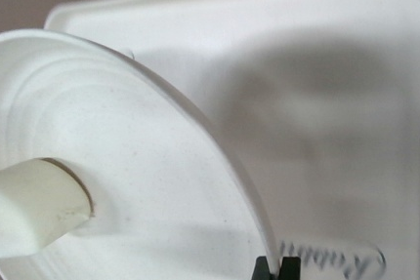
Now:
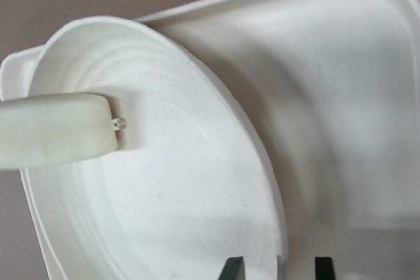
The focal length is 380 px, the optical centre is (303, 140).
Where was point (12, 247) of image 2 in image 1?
hidden
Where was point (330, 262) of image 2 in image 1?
on the gripper
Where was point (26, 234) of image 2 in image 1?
hidden
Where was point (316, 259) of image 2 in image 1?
on the gripper
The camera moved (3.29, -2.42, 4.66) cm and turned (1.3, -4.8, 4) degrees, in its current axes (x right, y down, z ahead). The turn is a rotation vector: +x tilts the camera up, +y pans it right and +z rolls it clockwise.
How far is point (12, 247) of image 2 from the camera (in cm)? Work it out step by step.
Match in image 1: hidden, so can't triangulate
Depth ≈ 35.0 cm
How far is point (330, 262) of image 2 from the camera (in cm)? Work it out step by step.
Match in image 1: it moves with the camera, so can't triangulate
Depth ≈ 15.0 cm
